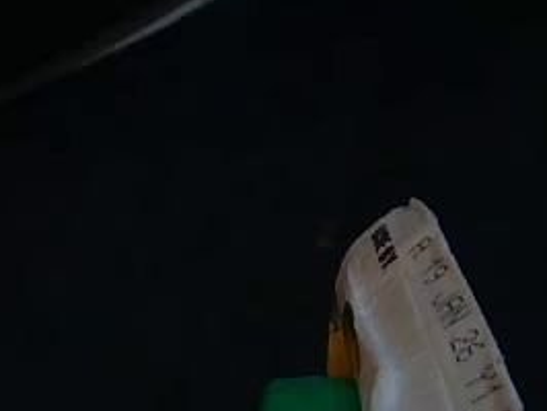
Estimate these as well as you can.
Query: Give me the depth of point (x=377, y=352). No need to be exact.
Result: It's about 99 mm away.
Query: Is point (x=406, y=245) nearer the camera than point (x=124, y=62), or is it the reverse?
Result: That's point (x=406, y=245).
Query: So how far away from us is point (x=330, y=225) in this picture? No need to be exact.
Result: About 760 mm.
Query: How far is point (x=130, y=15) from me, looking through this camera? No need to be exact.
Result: About 799 mm from the camera.
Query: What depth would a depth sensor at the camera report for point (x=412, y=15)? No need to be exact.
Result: Somewhere near 853 mm.
